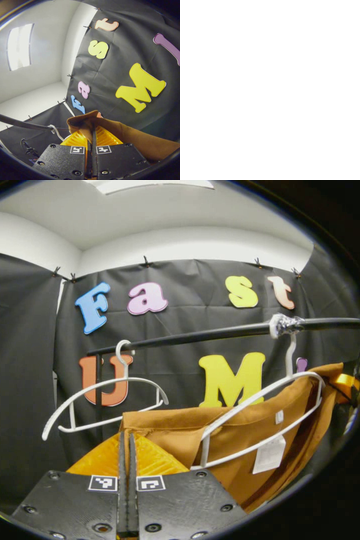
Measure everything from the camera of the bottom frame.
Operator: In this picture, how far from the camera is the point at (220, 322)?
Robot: The camera is 75 centimeters from the point at (220, 322).
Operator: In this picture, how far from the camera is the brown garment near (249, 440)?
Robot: The camera is 17 centimeters from the brown garment near (249, 440).
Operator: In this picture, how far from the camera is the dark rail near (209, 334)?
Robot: The camera is 22 centimeters from the dark rail near (209, 334).
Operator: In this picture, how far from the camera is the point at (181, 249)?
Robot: The camera is 119 centimeters from the point at (181, 249).
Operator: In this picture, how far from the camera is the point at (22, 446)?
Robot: The camera is 36 centimeters from the point at (22, 446).
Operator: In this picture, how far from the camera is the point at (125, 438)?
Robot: The camera is 12 centimeters from the point at (125, 438).
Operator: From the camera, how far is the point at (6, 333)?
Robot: Depth: 38 centimeters.
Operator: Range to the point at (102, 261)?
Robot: Its depth is about 121 centimeters.
